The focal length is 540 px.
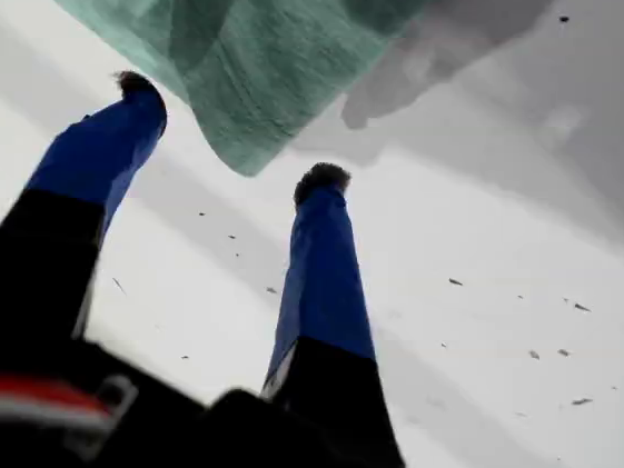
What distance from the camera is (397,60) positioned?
14.3 centimetres

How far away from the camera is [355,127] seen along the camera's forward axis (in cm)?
16.0

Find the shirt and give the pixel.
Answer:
[266, 45]

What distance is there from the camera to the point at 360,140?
16.2 centimetres

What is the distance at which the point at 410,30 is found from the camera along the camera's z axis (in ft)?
0.452

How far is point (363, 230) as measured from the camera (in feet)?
0.601

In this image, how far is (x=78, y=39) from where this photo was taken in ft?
0.582
